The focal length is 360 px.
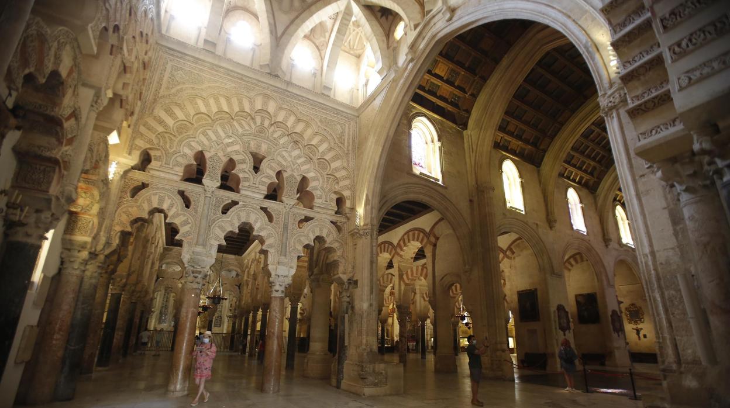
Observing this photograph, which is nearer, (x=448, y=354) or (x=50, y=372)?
(x=50, y=372)

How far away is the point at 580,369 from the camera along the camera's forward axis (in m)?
13.6

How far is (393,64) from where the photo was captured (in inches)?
386

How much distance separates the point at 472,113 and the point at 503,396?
943 centimetres

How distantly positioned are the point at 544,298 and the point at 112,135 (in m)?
14.3

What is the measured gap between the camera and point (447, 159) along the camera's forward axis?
41.7 feet

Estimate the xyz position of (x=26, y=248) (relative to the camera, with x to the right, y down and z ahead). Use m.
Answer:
(-3.45, 0.46, 3.67)

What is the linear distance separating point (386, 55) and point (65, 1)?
8087mm

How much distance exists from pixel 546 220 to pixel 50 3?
15758mm

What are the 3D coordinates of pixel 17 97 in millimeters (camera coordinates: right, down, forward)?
(-3251, -998, 3373)

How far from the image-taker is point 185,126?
8.09 m

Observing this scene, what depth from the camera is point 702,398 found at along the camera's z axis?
304cm

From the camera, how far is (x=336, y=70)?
1137cm

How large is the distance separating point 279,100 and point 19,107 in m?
6.43

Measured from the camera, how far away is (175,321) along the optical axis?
1825 cm

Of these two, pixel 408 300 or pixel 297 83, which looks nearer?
pixel 297 83

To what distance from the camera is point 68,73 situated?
11.5 feet

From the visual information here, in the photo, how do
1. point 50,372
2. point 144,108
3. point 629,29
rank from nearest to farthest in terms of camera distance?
point 629,29
point 50,372
point 144,108

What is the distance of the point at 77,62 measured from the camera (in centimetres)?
365

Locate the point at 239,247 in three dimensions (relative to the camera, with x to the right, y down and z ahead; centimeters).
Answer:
(-688, 239, 1980)

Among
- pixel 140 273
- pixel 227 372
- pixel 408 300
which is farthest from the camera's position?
pixel 408 300

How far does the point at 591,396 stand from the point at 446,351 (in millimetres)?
5283

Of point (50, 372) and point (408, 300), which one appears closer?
point (50, 372)
